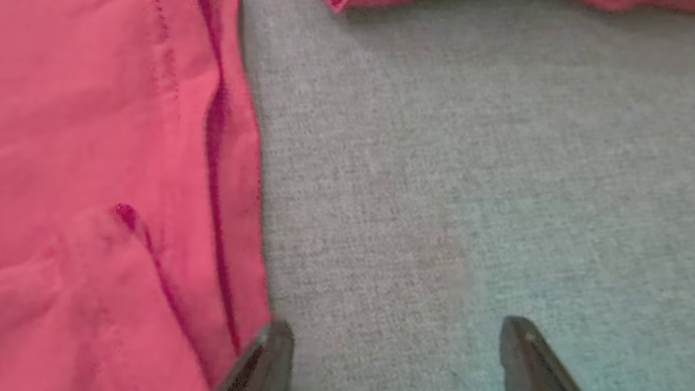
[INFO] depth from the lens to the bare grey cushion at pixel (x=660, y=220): 12.5 centimeters
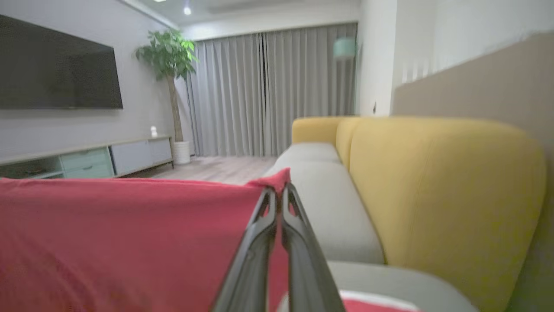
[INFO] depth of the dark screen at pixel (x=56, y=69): 186.0 centimeters
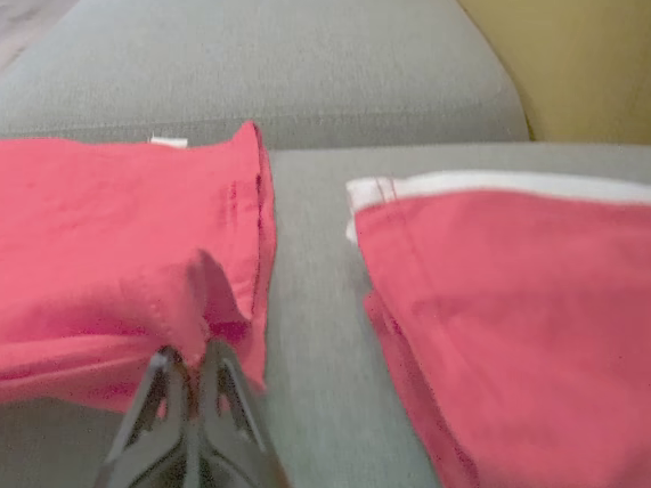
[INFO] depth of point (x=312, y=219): 28.6 centimeters
